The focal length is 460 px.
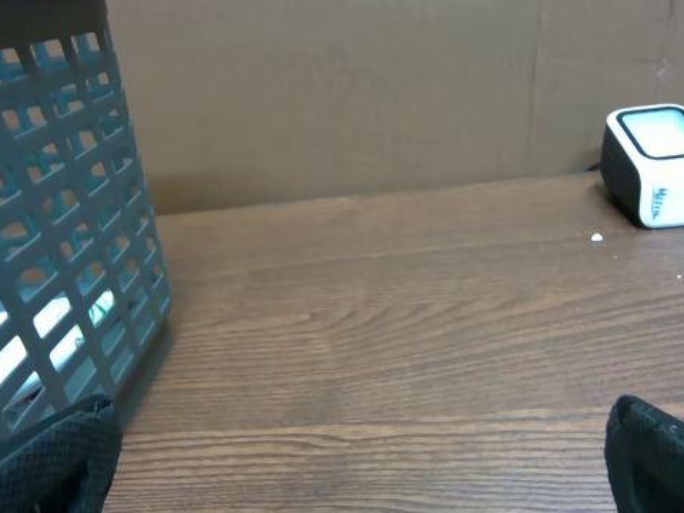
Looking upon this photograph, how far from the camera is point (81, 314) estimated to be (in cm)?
26.9

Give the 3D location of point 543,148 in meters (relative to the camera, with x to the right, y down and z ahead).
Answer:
(0.259, -0.138, 0.585)

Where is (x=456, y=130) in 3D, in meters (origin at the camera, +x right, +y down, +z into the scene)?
(0.146, -0.160, 0.584)

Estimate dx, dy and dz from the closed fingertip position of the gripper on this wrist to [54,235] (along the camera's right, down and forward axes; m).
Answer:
(-0.154, -0.045, 0.153)

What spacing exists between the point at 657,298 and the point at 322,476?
0.295m

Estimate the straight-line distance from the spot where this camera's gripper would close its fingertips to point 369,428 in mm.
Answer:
216

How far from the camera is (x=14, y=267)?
22.2cm

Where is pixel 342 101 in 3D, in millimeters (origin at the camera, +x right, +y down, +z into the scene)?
(1, -194, 582)

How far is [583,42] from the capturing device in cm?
52.3

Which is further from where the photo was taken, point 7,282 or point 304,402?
point 304,402

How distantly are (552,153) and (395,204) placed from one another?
0.214 m

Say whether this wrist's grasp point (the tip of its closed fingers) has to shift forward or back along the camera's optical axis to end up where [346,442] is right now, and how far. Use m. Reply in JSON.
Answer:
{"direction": "forward", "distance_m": 0.195}

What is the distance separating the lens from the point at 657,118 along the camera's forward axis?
1.538 feet

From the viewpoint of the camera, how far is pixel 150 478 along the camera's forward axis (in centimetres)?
28.9

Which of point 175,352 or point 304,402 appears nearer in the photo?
point 304,402

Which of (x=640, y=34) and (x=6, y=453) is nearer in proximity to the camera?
(x=6, y=453)

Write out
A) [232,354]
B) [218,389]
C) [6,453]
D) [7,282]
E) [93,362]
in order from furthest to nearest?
[232,354] > [218,389] > [93,362] > [7,282] > [6,453]

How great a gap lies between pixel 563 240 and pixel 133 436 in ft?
1.354

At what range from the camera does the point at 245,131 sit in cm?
61.1

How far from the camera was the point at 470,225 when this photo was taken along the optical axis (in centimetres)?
50.8

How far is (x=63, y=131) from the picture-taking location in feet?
0.844

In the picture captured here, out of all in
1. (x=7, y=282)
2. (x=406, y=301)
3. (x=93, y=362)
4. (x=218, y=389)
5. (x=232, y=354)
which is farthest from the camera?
(x=406, y=301)

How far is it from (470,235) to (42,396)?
1.295 ft

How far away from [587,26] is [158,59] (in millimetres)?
510

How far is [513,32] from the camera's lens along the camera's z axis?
525 millimetres

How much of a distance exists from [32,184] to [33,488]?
204 millimetres

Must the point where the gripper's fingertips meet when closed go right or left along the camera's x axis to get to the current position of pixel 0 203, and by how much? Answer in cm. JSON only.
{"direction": "left", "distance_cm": 16.5}
